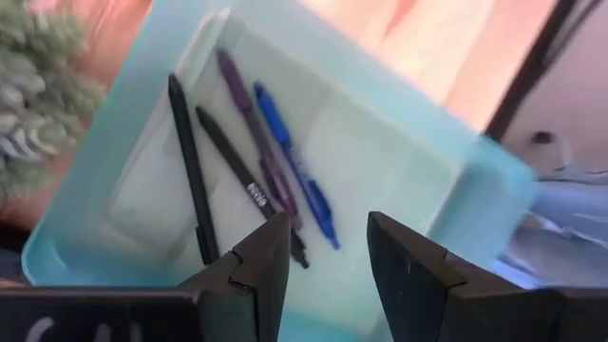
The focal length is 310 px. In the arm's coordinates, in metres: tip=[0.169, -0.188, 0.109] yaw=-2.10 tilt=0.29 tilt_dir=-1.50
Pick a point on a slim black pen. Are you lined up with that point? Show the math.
Slim black pen: pixel (205, 234)
Where the gripper would land: (280, 169)
Error right in the picture ≈ -0.056 m
Error up in the picture ≈ -0.045 m
Picture right, in the arm's axes = (cos(yaw), sin(yaw)) = (cos(-2.10), sin(-2.10)) = (-0.505, -0.863)
Picture up, in the arm's axes = (-sin(yaw), cos(yaw)) = (0.863, -0.505)
Move = error right * picture right + error up * picture up = -0.056 * (-0.505, -0.863) + (-0.045) * (0.863, -0.505) = (-0.011, 0.071) m
New position = tip + move = (0.169, -0.188) + (-0.011, 0.071) = (0.158, -0.117) m
Length of the move = sqrt((-0.011)^2 + 0.071^2) = 0.072 m
Lined up (within 0.02 m)? 0.072 >= 0.02, so no
